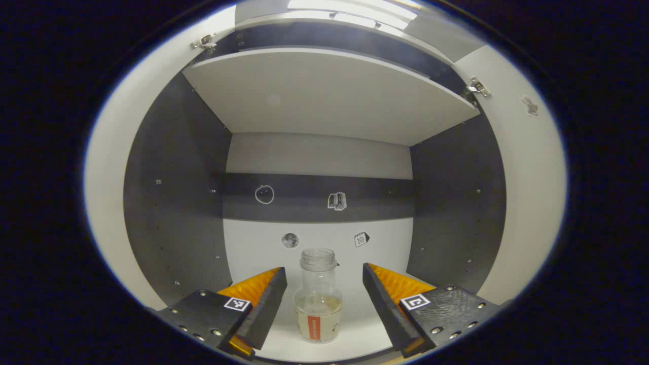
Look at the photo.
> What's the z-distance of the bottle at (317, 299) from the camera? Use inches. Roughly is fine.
around 6 in
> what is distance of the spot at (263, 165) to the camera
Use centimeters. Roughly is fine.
around 36 cm
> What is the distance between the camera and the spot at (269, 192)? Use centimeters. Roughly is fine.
around 35 cm
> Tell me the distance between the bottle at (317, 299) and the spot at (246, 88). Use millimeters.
around 341 mm
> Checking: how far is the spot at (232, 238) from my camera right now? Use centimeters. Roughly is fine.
around 32 cm
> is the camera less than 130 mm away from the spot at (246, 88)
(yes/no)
no
